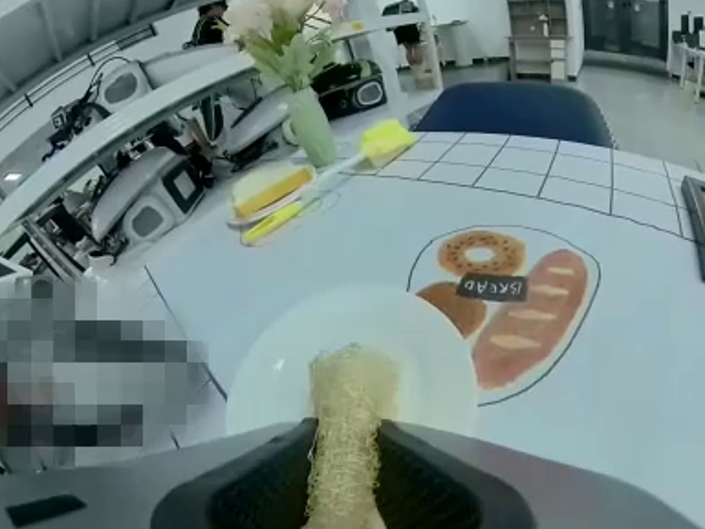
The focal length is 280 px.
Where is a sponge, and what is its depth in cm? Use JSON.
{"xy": [270, 182], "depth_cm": 35.7}
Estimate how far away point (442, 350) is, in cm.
15.2
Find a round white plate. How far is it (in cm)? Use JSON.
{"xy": [387, 321], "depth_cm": 18.2}
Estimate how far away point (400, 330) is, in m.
0.174
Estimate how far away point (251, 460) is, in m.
0.068
